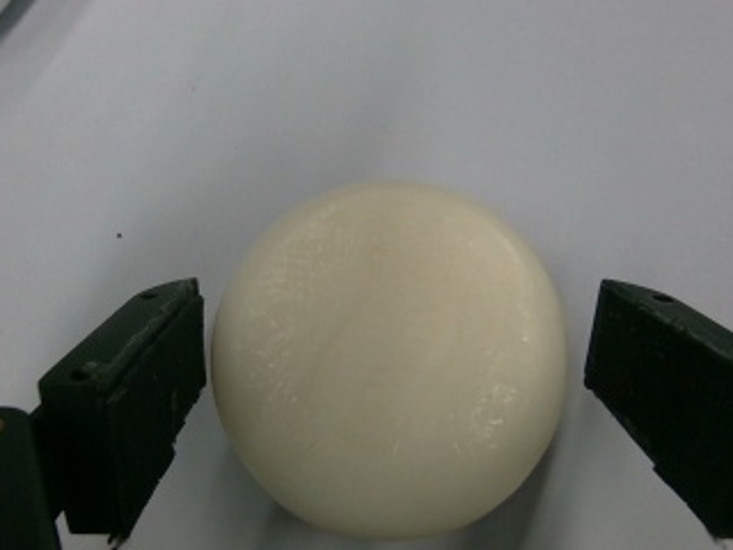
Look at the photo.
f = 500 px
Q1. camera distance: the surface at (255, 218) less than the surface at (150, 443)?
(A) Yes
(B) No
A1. B

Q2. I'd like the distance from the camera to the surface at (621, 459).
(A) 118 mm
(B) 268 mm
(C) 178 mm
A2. A

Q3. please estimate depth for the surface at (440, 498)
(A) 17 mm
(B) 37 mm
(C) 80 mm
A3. C

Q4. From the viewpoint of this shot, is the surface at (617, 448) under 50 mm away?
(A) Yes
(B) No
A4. B

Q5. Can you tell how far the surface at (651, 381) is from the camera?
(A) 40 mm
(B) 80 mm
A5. B

